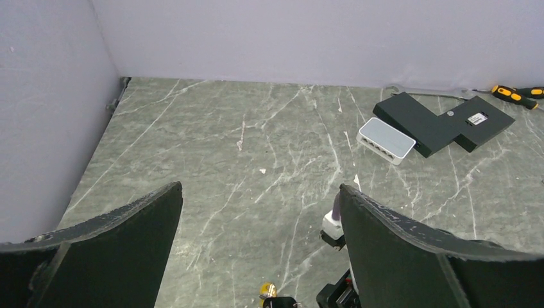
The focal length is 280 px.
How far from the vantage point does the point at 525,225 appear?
0.487 m

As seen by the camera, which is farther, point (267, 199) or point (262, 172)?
point (262, 172)

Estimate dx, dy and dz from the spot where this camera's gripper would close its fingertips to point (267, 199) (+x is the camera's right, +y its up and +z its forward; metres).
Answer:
(0.000, -0.059, 0.337)

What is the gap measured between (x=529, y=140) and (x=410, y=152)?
0.997 feet

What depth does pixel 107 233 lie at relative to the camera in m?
0.082

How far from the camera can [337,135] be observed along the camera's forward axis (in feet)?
1.947

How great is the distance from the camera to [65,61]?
1.587 ft

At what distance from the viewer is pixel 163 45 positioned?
2.054 ft

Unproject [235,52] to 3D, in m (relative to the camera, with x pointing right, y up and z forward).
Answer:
(-0.083, 0.239, 0.642)

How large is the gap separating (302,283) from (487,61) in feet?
2.250

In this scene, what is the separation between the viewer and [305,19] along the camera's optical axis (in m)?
0.586

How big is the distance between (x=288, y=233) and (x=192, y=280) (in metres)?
0.161

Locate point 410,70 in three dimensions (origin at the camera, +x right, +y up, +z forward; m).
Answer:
(0.345, 0.212, 0.683)

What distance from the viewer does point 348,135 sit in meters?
0.597

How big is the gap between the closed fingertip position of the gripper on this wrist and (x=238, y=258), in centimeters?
30.8

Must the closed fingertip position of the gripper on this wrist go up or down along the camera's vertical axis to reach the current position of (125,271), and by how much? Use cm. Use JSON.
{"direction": "down", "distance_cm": 2.1}

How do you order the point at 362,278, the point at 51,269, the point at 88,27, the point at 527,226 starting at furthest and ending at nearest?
the point at 88,27, the point at 527,226, the point at 362,278, the point at 51,269

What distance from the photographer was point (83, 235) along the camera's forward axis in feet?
0.256

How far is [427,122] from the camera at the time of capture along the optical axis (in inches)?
23.56

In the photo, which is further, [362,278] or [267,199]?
[267,199]

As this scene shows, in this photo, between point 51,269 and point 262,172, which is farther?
point 262,172

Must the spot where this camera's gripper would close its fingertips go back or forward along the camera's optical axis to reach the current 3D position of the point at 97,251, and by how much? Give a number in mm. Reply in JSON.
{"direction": "back", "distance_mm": 73}

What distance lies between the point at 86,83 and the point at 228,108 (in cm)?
28.5

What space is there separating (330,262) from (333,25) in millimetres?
479

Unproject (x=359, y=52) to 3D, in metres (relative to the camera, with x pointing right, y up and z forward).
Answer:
(0.206, 0.242, 0.645)

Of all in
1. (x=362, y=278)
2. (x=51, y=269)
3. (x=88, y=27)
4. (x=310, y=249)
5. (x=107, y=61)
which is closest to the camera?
(x=51, y=269)

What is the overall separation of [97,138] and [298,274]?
0.498 meters
